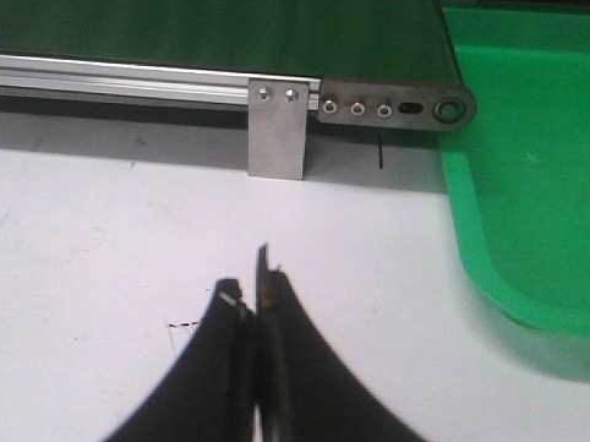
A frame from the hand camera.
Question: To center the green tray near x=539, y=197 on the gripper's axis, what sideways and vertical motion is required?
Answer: right 16.7cm / down 7.4cm

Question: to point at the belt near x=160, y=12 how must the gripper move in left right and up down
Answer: left 5.7cm / up 2.2cm

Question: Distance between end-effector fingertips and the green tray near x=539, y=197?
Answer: 29.0cm

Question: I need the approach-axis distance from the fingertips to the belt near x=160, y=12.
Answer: 29.7cm

